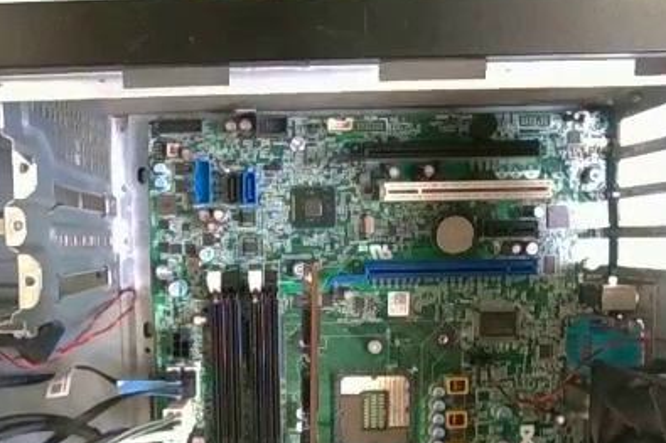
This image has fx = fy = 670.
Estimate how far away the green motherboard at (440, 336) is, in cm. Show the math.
Physical size ≈ 23.7 cm
Edges: (157, 336), (602, 336)
Size in pixels = 602 − 157 = 445 px
Depth = focal length × physical size ÷ size in pixels = 670 × 23.7 ÷ 445 = 35.7 cm
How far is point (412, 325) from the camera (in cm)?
36.0
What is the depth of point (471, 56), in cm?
19.4
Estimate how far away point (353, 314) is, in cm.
35.9
